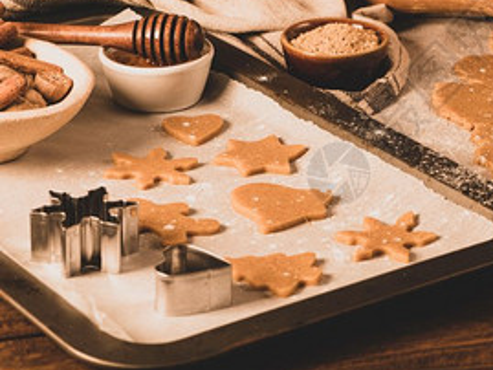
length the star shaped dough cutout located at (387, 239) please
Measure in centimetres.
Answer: 5.5
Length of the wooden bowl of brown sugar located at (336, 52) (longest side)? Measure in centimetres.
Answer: 7.2
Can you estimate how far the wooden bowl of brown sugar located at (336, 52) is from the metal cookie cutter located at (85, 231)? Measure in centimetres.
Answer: 31.3
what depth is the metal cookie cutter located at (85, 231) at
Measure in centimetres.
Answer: 99.3
